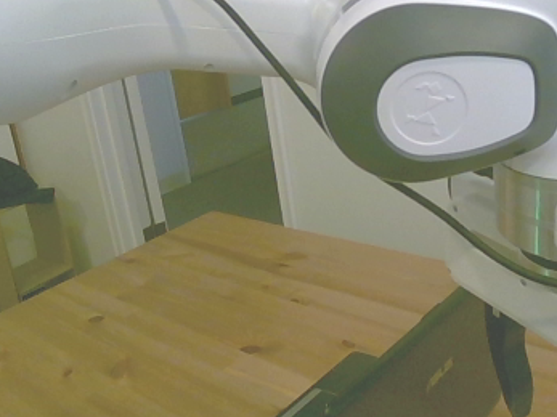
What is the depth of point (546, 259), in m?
0.340
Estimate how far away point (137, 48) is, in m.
0.362
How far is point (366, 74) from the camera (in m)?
0.272
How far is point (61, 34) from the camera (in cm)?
30.3
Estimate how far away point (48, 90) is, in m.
0.311
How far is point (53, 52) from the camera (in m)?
0.301
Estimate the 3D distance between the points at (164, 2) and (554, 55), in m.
0.216
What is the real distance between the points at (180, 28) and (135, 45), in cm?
2.9
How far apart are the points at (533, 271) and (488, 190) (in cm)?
5.9
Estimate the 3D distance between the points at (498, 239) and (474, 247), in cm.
2.4
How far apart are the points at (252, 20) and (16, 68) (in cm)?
14.3
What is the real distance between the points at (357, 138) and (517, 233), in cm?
11.3
